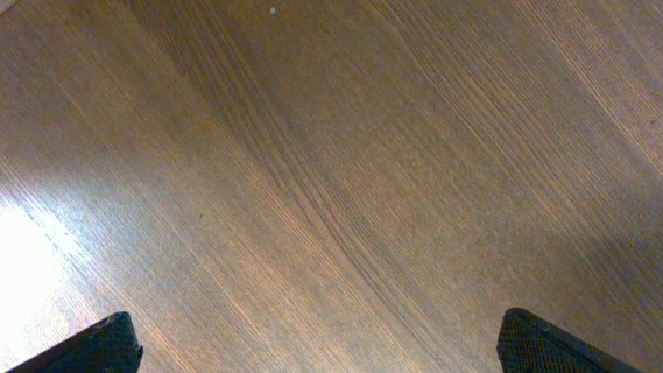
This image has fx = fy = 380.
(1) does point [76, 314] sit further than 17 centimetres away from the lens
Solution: yes
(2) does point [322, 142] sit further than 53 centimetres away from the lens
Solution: no
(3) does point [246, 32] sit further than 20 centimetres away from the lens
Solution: yes
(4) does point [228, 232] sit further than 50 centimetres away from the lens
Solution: no
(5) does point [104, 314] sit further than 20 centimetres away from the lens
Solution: yes
